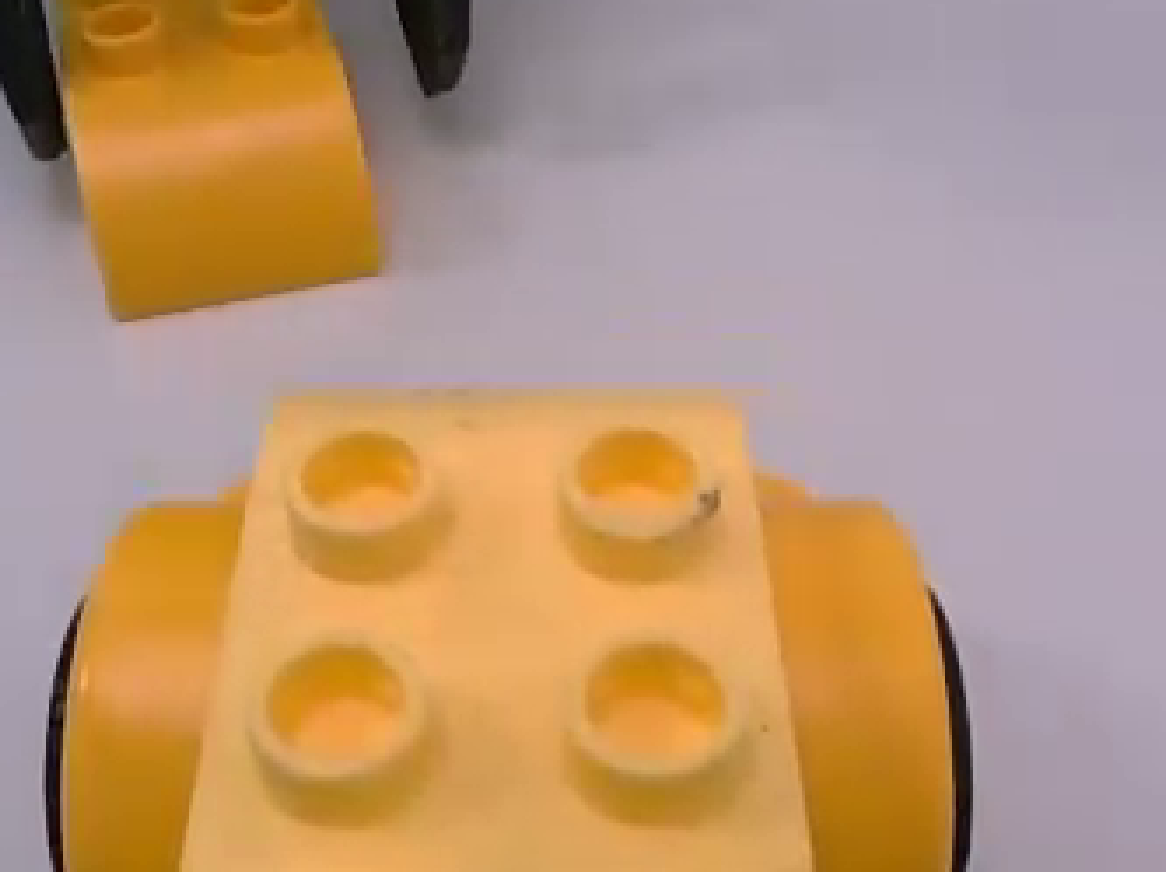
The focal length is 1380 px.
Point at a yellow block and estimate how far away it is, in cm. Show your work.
Location: (204, 89)
Opposite edges: (70, 143), (348, 88)
Apparent span = √((348 − 70)² + (143 − 88)²) = 283 px
Real span ≈ 3.1 cm
Distance = focal length × real span / apparent span = 1380 × 3.1 / 283 = 15.1 cm
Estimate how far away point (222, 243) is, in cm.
15.7
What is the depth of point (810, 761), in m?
0.084
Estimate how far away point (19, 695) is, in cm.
12.6
